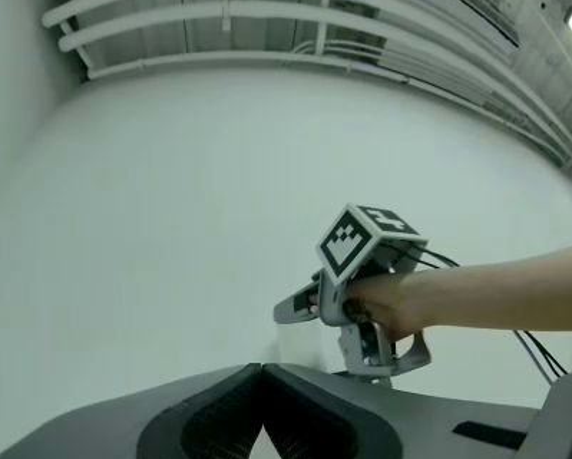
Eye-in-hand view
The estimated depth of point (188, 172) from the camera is 56 cm.
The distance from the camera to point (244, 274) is 42 cm.
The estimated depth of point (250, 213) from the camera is 51 cm.
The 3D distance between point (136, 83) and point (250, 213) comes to 109 cm.
